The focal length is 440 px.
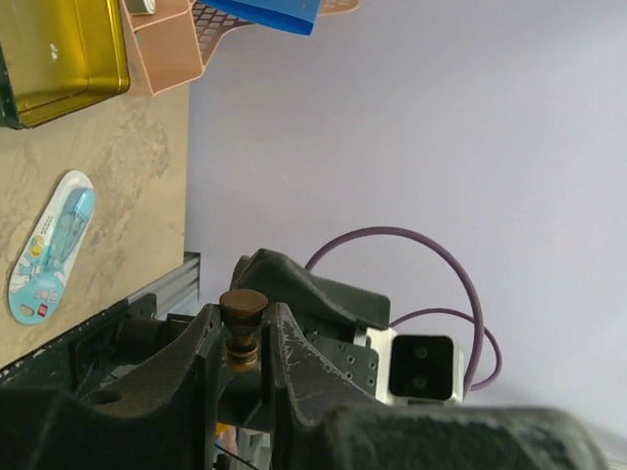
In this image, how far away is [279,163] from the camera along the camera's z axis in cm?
78.9

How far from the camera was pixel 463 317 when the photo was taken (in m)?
0.797

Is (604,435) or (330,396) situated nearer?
(330,396)

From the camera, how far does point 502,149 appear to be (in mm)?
743

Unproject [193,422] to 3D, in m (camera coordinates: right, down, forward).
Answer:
(-0.021, 0.033, 0.076)

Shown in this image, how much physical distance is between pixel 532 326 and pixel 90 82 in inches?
30.35

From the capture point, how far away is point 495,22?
2.327 feet

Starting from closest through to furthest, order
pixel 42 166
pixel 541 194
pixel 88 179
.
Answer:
pixel 42 166, pixel 88 179, pixel 541 194

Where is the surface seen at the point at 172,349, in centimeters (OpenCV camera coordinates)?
(-3.2, 2.6, 9.8)

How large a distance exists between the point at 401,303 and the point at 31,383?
590 mm

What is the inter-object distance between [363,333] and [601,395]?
720 millimetres

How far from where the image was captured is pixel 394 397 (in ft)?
0.954

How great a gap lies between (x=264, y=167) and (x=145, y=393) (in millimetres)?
740

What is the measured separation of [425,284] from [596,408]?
36.3 centimetres

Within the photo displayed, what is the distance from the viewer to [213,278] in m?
0.849

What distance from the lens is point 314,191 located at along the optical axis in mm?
791

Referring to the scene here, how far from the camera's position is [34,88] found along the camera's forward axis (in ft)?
1.245

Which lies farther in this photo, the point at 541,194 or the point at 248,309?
the point at 541,194

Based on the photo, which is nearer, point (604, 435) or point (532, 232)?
point (532, 232)

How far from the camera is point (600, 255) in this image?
0.757 metres

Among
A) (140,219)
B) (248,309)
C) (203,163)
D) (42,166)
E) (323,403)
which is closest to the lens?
(323,403)

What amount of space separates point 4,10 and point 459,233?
69.0 cm

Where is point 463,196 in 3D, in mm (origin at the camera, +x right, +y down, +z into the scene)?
(248, -64, 764)
